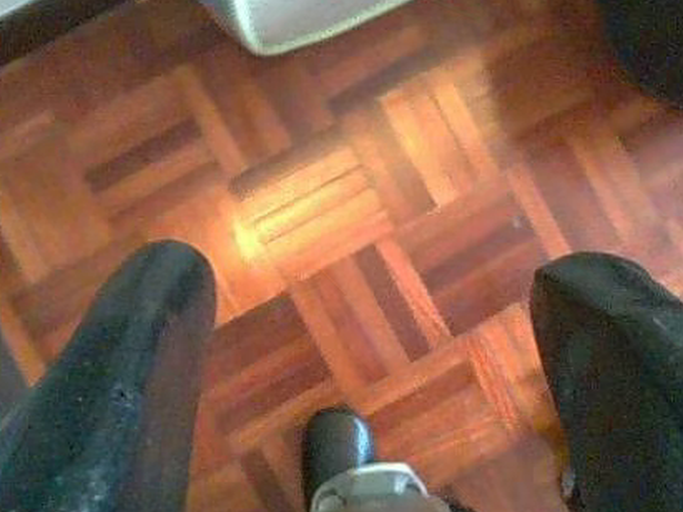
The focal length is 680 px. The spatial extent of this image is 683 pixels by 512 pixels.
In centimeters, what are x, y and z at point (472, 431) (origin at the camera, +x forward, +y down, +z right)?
(67.9, 17.5, 13.1)

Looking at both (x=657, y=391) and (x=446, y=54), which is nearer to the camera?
(x=657, y=391)

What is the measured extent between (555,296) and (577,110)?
0.658 meters

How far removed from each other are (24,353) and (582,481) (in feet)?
2.236

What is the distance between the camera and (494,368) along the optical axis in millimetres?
682

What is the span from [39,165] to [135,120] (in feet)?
0.359

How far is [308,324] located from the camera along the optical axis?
2.209 ft

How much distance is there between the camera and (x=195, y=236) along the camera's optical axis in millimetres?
673

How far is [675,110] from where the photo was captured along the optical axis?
707 millimetres

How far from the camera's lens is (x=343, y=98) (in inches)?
27.00

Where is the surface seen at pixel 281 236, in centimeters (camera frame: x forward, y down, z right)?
(67.7, -1.9, -6.1)

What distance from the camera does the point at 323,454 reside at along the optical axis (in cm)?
61.9

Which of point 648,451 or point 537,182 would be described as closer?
point 648,451

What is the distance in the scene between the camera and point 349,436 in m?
0.631

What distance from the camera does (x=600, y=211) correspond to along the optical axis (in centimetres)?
69.7

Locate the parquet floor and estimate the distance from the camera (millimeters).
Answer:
(338, 175), 683 millimeters

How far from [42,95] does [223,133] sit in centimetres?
19.1
